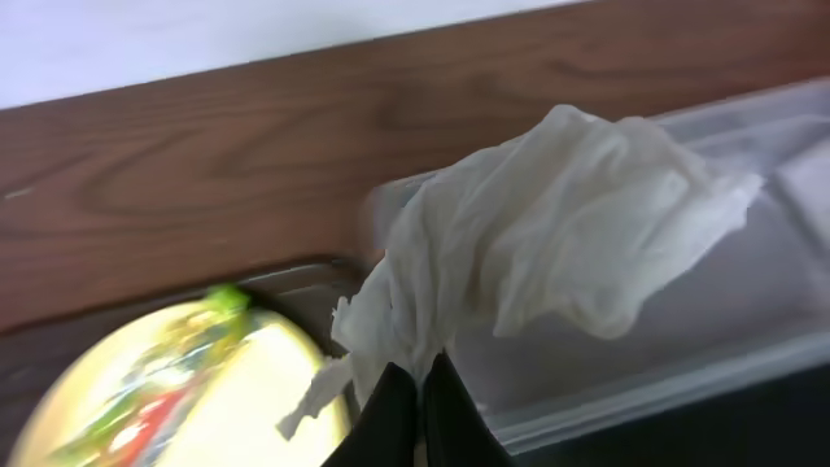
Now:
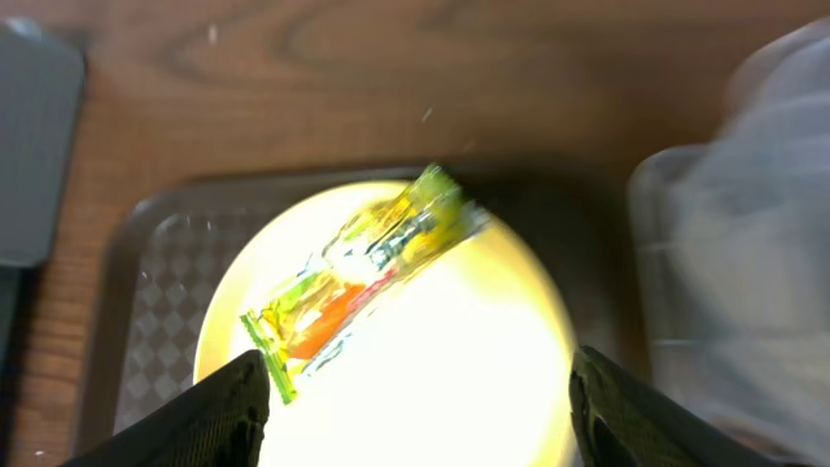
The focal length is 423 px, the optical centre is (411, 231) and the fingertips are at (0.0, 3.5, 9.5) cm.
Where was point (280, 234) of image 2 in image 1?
[91, 367]
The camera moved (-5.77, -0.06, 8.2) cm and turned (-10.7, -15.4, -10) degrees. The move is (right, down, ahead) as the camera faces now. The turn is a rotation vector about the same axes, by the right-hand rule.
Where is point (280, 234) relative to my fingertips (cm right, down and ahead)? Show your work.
Match in image 1: (91, 367)
Lens distortion: too large to triangulate
Depth by eye ≈ 22.7 cm
Right of the camera = (x - centre x) * depth / focal length = (280 - 411) * 22.7 / 423 = -7.0 cm
Down from the camera = (y - centre y) * depth / focal length = (234 - 231) * 22.7 / 423 = 0.2 cm
Offset = (right, down, depth) - fingertips = (-7.0, 0.2, 22.7) - (0.0, 3.5, 9.5) = (-7.0, -3.3, 13.2) cm
Would the fingertips close on that exact spot? no
